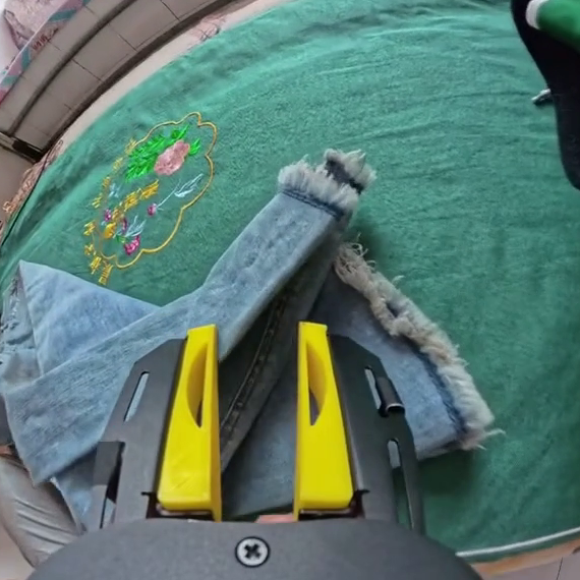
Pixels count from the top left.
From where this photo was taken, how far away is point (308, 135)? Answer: 403 millimeters.
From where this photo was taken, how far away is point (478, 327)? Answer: 249 millimeters.
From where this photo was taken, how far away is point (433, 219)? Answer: 300 millimeters.
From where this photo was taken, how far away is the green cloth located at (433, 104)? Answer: 343 millimeters.
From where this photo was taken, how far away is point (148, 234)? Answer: 490 millimeters.
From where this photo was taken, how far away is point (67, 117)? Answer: 1561 millimeters.
